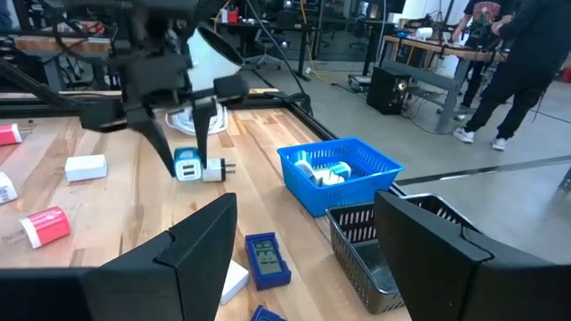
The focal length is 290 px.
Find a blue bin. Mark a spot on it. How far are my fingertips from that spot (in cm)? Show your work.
Where the fingertips would meet: pixel (312, 209), depth ≈ 10.9 cm
Blue bin: pixel (316, 201), depth ≈ 37.0 cm
Forward = object depth - fingertip depth = 37.0 - 10.9 = 26.1 cm
Right of the fingertips ≈ 3.0 cm
Down from the fingertips ≈ 3.3 cm
Straight-line distance = √(forward² + right² + down²) = √(26.1² + 3.0² + 3.3²) = 26.5 cm
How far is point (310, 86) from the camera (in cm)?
440.6
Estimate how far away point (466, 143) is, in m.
2.910
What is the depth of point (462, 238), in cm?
6.7
